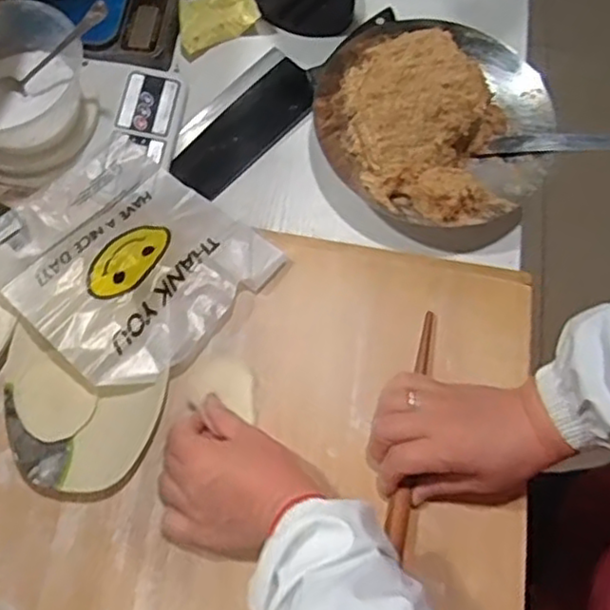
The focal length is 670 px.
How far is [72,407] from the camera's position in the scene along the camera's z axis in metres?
0.584

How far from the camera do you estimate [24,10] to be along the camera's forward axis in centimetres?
58.5

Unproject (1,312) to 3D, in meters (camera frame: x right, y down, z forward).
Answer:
(-0.274, 0.008, 0.587)

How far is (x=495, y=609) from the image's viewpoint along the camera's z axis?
1.946 ft

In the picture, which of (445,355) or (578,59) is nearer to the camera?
(445,355)

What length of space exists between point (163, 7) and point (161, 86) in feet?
0.327

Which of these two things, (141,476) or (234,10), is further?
(234,10)

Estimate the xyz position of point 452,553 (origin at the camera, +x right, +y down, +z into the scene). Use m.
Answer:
(0.109, 0.185, 0.594)

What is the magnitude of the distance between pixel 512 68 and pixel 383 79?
0.502 ft

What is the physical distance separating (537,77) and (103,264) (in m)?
0.461

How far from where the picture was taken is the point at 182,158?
67.1 centimetres

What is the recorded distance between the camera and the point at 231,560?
575 mm

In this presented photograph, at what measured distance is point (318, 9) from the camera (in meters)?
0.734

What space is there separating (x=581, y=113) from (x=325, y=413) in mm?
1862

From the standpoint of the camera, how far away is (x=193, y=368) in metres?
0.597

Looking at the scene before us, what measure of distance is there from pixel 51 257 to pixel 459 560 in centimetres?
41.4

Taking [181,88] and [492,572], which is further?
[181,88]

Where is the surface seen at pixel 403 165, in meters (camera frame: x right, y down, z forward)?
(0.089, -0.130, 0.625)

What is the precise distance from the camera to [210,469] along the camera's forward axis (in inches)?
20.70

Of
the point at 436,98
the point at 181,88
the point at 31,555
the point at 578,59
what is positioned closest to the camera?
the point at 31,555

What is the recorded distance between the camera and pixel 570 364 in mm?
519

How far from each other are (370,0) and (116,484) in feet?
1.869

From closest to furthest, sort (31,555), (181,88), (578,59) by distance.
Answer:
(31,555), (181,88), (578,59)
